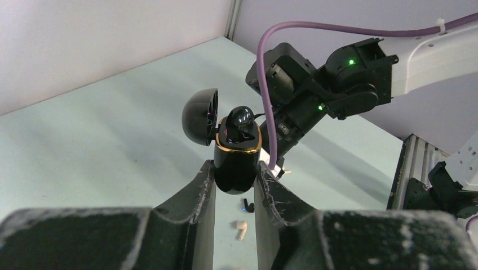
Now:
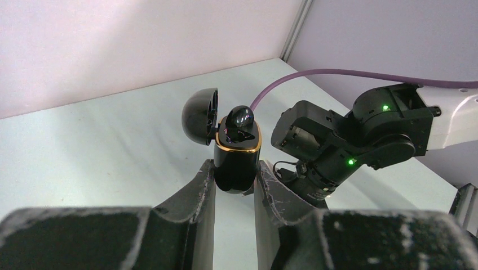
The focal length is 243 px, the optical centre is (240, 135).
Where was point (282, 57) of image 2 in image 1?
[226, 35]
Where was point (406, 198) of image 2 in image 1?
[360, 158]
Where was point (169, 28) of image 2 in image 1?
[90, 18]
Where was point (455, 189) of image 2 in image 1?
[401, 142]
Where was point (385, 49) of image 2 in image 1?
[325, 15]
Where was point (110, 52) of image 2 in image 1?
[18, 53]
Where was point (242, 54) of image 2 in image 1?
[183, 37]
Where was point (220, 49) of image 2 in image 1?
[157, 35]
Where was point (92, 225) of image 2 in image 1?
on the gripper
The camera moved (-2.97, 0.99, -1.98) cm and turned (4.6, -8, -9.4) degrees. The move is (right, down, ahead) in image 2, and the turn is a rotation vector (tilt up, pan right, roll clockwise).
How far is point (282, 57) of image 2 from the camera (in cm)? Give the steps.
In image 1: (226, 35)
Lens distortion: small
Corrected for the turn = (226, 35) rotated by (-4.6, 8, 9.4) degrees = (274, 58)
Parallax in x = 274 - 282 = -8 px, too small to triangulate
Depth ≈ 99.6 cm
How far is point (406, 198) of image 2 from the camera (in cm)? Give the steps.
In image 1: (360, 158)
Lens distortion: small
Corrected for the turn = (360, 158) rotated by (-4.6, 8, 9.4) degrees = (400, 205)
Parallax in y = 205 - 198 = 7 px, too small to triangulate
Depth ≈ 58.8 cm
